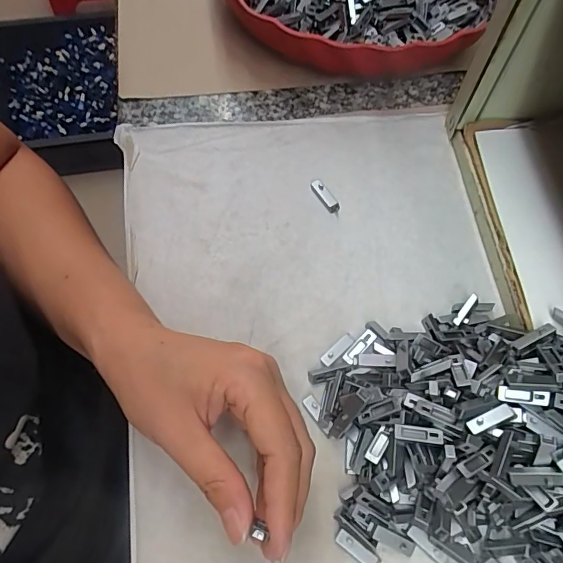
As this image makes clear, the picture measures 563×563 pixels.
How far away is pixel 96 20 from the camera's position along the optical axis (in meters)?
1.270

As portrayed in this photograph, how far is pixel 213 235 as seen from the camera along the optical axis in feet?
0.982

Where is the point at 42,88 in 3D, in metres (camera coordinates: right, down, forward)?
(-0.596, -0.483, 1.184)

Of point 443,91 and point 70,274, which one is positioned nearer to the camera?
point 70,274

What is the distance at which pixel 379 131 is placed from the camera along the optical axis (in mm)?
332

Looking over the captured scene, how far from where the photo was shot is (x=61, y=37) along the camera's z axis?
119.7 centimetres

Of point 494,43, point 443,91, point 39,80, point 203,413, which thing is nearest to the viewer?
point 203,413

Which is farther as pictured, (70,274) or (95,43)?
(95,43)

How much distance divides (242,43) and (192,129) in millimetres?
88

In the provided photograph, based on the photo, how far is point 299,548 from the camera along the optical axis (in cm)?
22.7

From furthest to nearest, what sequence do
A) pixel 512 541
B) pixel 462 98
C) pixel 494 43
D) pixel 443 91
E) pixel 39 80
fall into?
pixel 39 80 > pixel 443 91 > pixel 462 98 > pixel 494 43 > pixel 512 541

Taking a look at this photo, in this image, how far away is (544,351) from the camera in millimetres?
232

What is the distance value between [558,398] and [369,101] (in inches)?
9.40

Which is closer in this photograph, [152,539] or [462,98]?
[152,539]

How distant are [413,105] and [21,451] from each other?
1.110 feet

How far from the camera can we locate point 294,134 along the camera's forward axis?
32.8 centimetres

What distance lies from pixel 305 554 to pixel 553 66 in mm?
307

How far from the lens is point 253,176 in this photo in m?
0.319

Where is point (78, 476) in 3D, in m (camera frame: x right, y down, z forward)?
(-0.128, 0.123, 0.286)

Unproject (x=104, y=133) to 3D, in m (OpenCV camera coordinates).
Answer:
(-0.430, -0.360, 1.139)

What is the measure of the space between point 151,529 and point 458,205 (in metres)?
0.271

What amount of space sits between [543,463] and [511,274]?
0.365ft

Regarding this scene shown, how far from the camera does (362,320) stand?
275 millimetres
